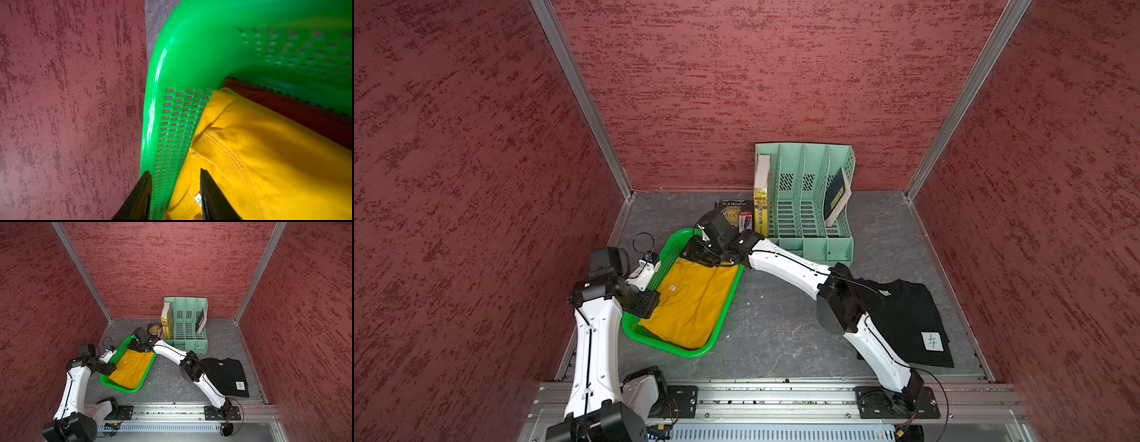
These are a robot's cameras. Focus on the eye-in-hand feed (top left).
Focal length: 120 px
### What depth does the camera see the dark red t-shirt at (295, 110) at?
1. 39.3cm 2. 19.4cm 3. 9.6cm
3.

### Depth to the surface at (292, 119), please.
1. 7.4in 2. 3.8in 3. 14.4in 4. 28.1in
2.

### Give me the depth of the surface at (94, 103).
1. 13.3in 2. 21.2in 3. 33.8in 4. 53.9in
1.

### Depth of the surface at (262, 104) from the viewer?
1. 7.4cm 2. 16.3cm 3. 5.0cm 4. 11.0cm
4.

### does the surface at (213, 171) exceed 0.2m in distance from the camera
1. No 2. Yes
1.

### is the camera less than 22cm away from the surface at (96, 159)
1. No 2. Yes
1.

